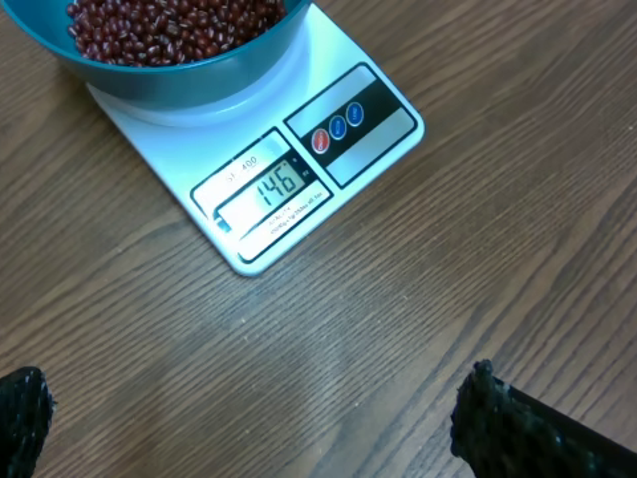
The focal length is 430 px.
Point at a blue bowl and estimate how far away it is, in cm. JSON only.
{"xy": [195, 84], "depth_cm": 20.1}
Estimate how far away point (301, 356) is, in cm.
25.1
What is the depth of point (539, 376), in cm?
24.7
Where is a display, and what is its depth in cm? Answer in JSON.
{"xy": [275, 186], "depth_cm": 25.8}
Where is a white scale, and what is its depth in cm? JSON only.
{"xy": [263, 157], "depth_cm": 26.0}
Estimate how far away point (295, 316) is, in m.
0.256
